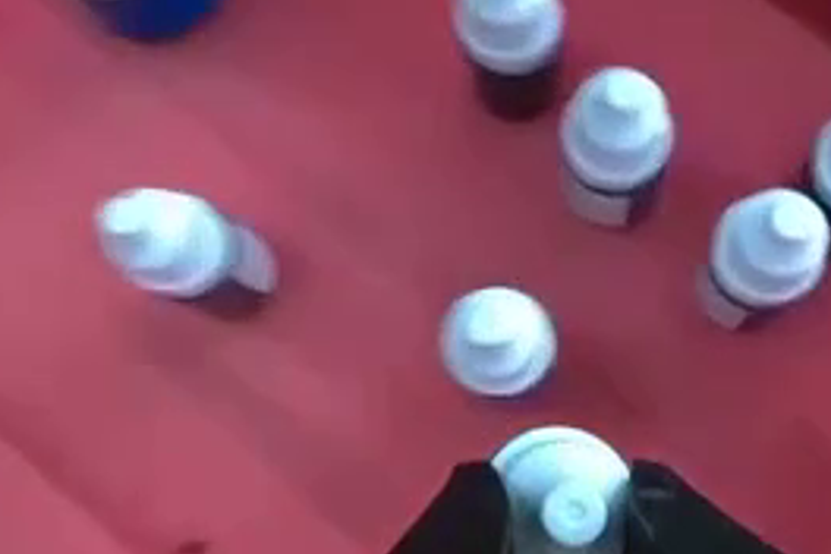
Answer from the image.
Which direction should the cap at column 495, row 325 be nudged, right or left, to bring it sideways toward the tiny white-capped bottle at column 193, row 259 in the picture?
=> left
Which of the tiny white-capped bottle at column 193, row 259 or the cap at column 495, row 325 does not have the other one to its right, from the camera's view?
=> the cap
Treated as a south-up map, would the tiny white-capped bottle at column 193, row 259 lie to the south of the small bottle at column 508, row 7?
=> no
